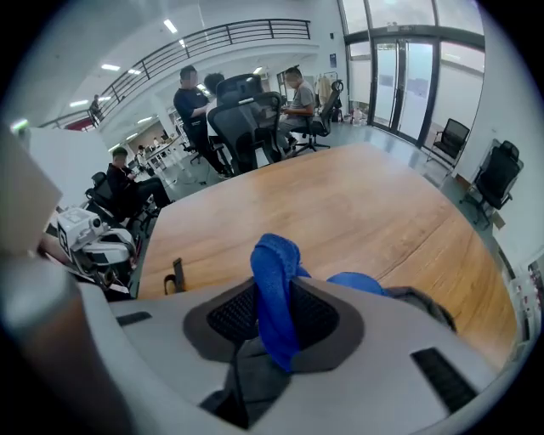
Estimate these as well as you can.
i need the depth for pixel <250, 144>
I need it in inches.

36.1 inches

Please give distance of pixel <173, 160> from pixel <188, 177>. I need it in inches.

74.5 inches

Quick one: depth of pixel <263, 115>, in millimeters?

775 millimeters

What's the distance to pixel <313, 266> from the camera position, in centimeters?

22.7 centimeters

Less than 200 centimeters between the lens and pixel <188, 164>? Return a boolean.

False

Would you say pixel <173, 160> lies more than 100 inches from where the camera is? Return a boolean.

True

